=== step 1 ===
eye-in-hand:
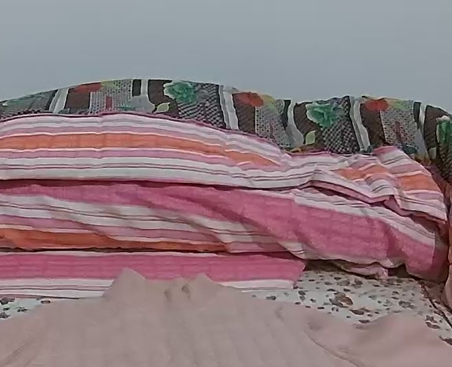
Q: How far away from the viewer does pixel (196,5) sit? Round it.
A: ~80 centimetres
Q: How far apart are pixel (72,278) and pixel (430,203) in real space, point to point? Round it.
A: ~63 centimetres
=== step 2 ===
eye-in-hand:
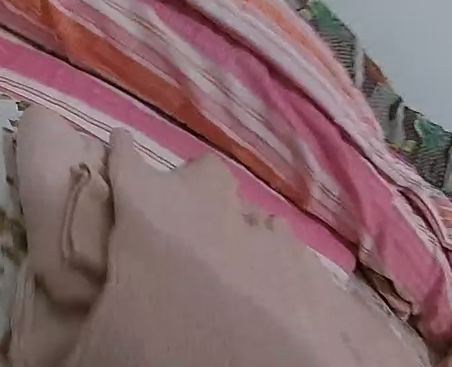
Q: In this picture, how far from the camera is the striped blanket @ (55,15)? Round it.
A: ~35 centimetres
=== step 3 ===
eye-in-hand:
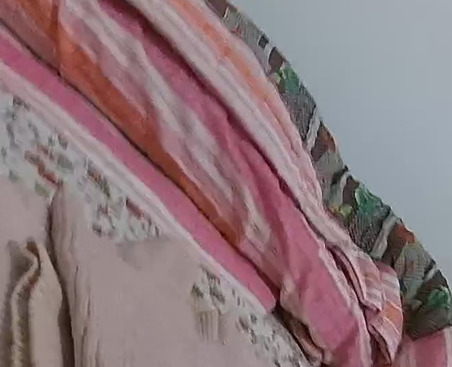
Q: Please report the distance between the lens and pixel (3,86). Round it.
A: ~34 centimetres
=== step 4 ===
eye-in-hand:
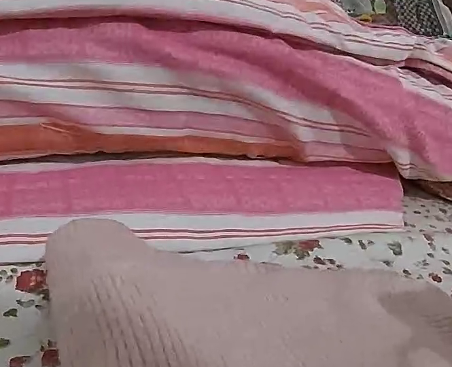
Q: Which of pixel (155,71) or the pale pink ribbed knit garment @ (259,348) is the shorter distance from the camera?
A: The pale pink ribbed knit garment @ (259,348)
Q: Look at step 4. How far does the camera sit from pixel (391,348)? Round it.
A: ~17 centimetres
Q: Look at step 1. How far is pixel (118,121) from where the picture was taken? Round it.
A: ~66 centimetres
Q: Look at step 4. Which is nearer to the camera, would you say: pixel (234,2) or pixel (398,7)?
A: Pixel (234,2)
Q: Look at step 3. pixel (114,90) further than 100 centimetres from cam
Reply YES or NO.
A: NO
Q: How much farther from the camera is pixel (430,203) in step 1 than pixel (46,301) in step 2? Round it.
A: 58 centimetres
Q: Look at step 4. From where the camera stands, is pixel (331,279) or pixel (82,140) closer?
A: Pixel (331,279)
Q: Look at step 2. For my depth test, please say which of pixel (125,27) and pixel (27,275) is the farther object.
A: Pixel (125,27)
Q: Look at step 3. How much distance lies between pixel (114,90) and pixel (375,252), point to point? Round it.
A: ~58 centimetres
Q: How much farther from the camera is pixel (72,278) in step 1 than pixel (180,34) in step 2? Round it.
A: 14 centimetres
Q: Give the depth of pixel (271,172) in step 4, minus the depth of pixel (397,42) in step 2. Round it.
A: -33 centimetres
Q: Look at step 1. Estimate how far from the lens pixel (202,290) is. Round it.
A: ~55 centimetres
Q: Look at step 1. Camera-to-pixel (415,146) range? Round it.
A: ~78 centimetres
